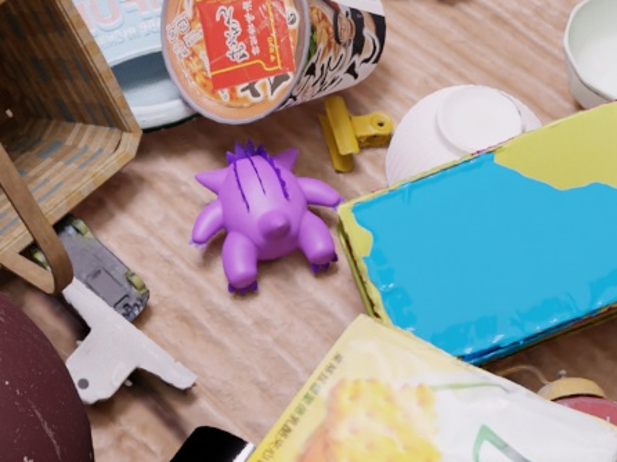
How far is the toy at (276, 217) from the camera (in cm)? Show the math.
Endpoints: (190, 241), (334, 242)
True size ≈ 9.4 cm
Size in pixels = sqrt((334 - 190)^2 + (242 - 241)^2) = 144 px
Focal length ≈ 1270 px
Depth = focal length * true size / size in pixels = 1270 * 9.4 / 144 = 82.9 cm
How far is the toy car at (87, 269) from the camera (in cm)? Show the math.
Endpoints: (31, 248), (139, 316)
True size ≈ 8.1 cm
Size in pixels = sqrt((139 - 31)^2 + (316 - 248)^2) = 128 px
Depth = focal length * true size / size in pixels = 1270 * 8.1 / 128 = 80.4 cm
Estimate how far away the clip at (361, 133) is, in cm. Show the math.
Endpoints: (341, 95), (341, 172)
True size ≈ 5.5 cm
Size in pixels = 172 - 95 = 77 px
Depth = focal length * true size / size in pixels = 1270 * 5.5 / 77 = 90.7 cm
